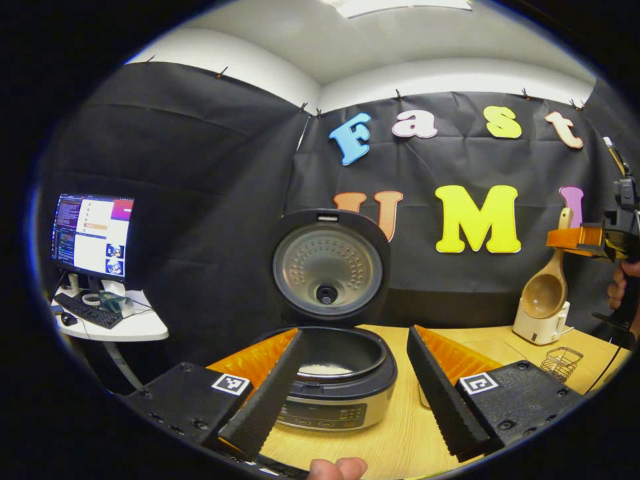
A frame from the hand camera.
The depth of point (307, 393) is seven inches.
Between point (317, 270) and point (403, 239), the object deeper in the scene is point (403, 239).
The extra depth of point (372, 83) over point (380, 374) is fifty inches.
